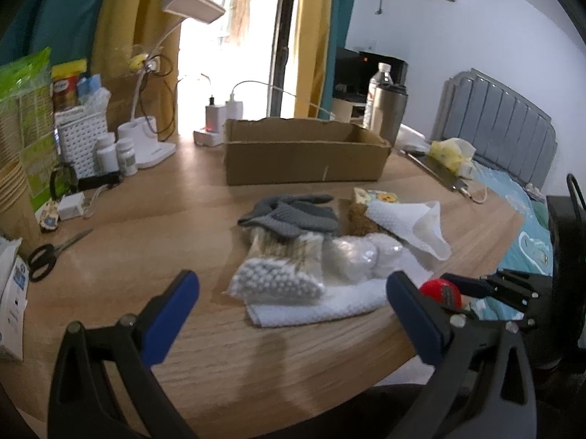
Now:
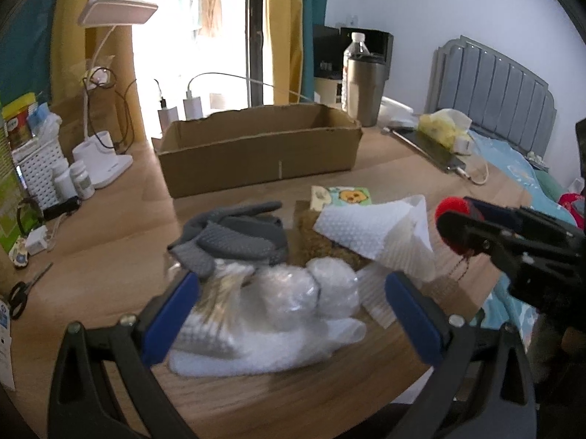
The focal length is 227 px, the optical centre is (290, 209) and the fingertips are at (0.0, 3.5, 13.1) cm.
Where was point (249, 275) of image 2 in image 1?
[321, 242]
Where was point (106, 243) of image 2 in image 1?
[160, 216]
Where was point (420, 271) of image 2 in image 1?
[439, 252]
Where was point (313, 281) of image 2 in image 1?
[375, 245]
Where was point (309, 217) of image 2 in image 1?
[358, 207]
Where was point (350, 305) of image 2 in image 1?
[396, 269]
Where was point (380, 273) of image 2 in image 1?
[412, 251]
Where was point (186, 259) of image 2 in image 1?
[273, 226]
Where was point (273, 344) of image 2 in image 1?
[345, 293]
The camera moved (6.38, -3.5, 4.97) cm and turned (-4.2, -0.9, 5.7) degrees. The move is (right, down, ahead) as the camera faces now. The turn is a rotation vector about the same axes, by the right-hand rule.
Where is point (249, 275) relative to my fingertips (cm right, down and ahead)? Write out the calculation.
Same point in image 1: (321, 242)
Lens distortion: small
Without the rotation = (321, 242) rotated by (4.2, 0.9, -5.7) degrees = (327, 222)
Disparity in x = 327 - 249 = 78 px
Pixels from centre = 327 - 290 = 37 px
Depth = (focal length · move right - pixels from centre · move ahead) / disparity = (227 · 6.38 - 37 · 4.97) / 78 = (1448.26 - 183.89) / 78 = 1264.37 / 78 = 16.2 cm
Right of the camera ≈ -3.1 cm
Down from the camera ≈ 4.9 cm
Offset = (right, down, depth) - fingertips = (-3.1, 4.9, 16.2) - (0.0, 3.5, 13.1) = (-3.1, 1.4, 3.1) cm
Would the fingertips close on that exact spot? no
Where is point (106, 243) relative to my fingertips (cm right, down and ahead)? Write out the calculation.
Same point in image 1: (160, 216)
Lens distortion: too large to triangulate
Depth by eye ≈ 19.8 cm
Right of the camera ≈ -21.6 cm
Down from the camera ≈ 4.0 cm
Offset = (right, down, depth) - fingertips = (-21.6, 4.0, 19.8) - (0.0, 3.5, 13.1) = (-21.6, 0.5, 6.7) cm
Would the fingertips close on that exact spot? no
